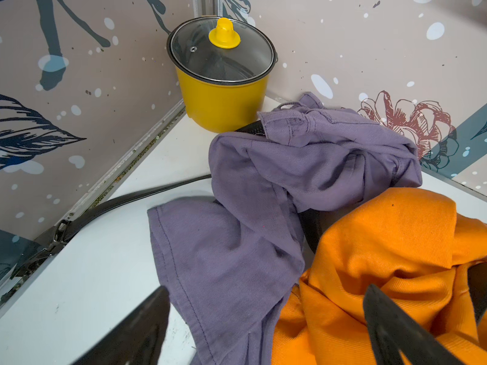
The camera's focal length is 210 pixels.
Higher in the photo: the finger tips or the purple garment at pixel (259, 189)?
the purple garment at pixel (259, 189)
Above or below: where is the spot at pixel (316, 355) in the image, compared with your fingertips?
below
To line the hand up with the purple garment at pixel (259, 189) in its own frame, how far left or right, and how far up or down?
left by 0.008 m, then down by 0.056 m
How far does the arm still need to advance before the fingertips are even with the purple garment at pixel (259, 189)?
0.190 m
